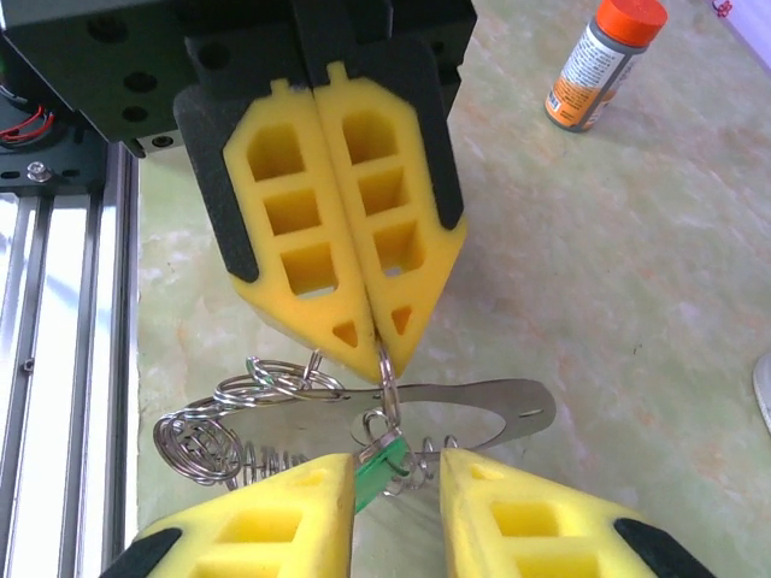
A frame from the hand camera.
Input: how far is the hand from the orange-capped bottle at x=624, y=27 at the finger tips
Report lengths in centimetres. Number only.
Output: 40.1
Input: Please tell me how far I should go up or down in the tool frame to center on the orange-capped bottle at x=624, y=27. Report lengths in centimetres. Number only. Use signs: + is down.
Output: -10.6
